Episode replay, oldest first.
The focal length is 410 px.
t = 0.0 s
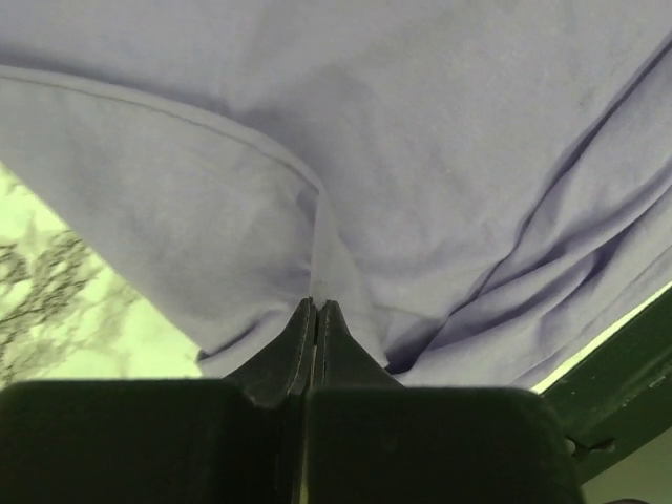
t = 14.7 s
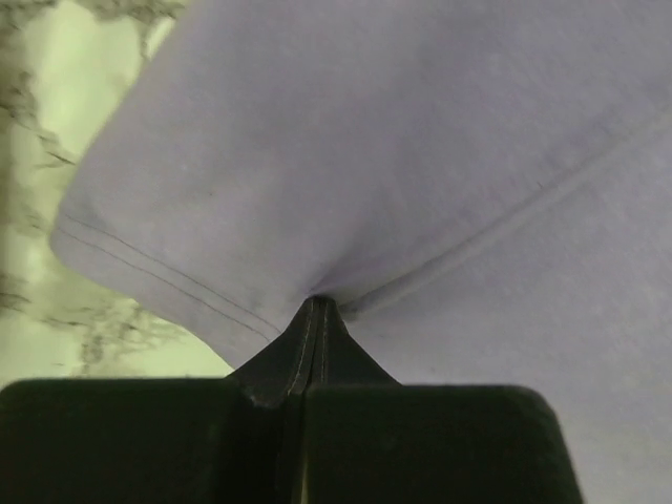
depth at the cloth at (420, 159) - 11.5 centimeters
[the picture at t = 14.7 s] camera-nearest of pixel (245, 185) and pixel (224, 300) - pixel (245, 185)
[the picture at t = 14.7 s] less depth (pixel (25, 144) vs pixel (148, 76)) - pixel (148, 76)
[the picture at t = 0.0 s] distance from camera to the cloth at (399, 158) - 18.2 centimeters
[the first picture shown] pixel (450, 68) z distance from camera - 16.4 centimeters
